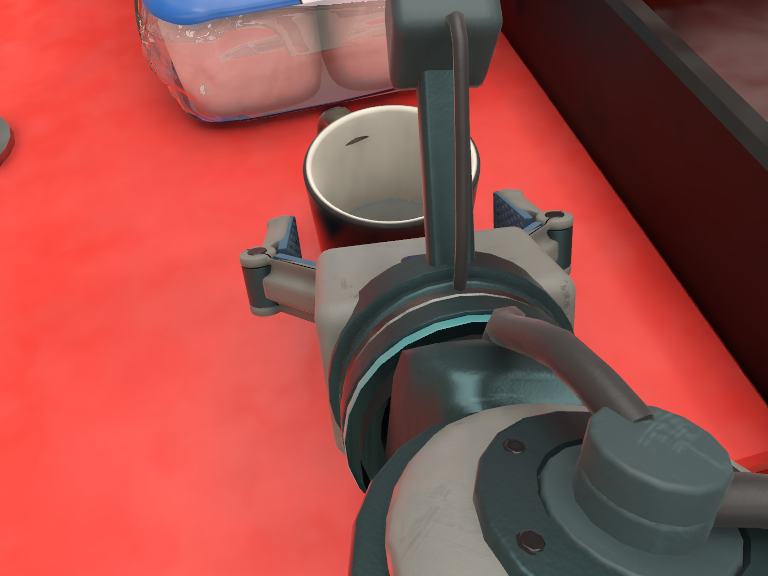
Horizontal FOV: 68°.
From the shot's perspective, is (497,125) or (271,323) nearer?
(271,323)

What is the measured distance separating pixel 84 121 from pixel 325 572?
367 millimetres

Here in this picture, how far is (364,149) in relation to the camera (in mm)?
294

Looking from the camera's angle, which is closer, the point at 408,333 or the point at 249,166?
the point at 408,333

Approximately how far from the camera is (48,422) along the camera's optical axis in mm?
292

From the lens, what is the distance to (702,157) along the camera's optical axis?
297mm

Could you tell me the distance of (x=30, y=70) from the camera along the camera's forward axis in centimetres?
47.0

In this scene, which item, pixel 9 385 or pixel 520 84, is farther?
pixel 520 84

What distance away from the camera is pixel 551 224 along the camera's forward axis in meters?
0.229

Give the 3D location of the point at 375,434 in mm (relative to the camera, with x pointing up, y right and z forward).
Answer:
(-35, -2, 138)

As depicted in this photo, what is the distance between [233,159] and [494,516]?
37.4 cm

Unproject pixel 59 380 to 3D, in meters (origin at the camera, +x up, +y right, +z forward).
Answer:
(-0.049, -0.174, 0.305)

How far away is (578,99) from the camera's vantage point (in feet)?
1.313

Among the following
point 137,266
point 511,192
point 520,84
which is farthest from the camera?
point 520,84

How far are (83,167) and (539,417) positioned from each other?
0.407 metres

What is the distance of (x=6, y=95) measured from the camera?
451 millimetres

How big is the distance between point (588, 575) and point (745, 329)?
0.950 feet

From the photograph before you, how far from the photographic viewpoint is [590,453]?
0.214 feet

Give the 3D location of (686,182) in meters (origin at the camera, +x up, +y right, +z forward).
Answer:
(0.058, 0.166, 0.313)

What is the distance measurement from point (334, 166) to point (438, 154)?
157 millimetres

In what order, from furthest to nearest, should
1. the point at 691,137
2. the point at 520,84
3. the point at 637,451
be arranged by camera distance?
the point at 520,84
the point at 691,137
the point at 637,451

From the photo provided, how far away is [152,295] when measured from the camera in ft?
1.100

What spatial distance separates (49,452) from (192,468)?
0.242 ft
